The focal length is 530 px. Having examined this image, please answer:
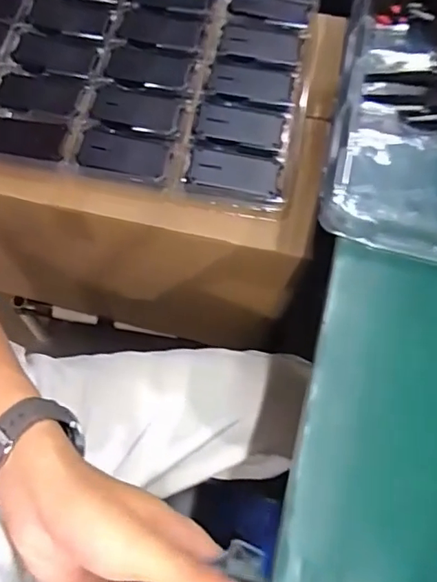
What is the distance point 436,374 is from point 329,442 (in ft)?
0.313

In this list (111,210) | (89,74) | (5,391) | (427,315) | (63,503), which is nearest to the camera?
(63,503)

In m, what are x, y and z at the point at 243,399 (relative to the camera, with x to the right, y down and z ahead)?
(0.024, 0.114, 0.566)

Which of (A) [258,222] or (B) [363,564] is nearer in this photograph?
(B) [363,564]

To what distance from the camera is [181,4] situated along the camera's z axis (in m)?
0.704

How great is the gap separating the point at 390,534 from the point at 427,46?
41.1 cm

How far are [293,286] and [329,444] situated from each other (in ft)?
0.982

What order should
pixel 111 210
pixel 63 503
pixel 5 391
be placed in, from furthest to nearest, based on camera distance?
pixel 111 210
pixel 5 391
pixel 63 503

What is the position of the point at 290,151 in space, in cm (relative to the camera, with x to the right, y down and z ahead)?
(8.1, -16.3, 61.8)

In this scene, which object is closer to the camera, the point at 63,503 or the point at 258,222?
the point at 63,503

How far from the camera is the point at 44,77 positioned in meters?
0.650

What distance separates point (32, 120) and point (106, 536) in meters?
0.521

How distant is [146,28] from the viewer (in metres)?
0.689

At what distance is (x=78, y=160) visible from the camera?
0.596 m

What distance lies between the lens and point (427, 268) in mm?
410

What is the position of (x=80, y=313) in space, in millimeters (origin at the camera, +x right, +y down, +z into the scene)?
(-257, 40, 961)

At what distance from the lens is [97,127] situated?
615mm

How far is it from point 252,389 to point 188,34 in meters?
0.464

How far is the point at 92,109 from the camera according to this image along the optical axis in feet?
2.080

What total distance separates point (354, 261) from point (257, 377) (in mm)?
218

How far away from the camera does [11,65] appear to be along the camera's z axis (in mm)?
649

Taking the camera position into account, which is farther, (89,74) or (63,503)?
(89,74)

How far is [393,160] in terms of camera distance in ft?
1.524
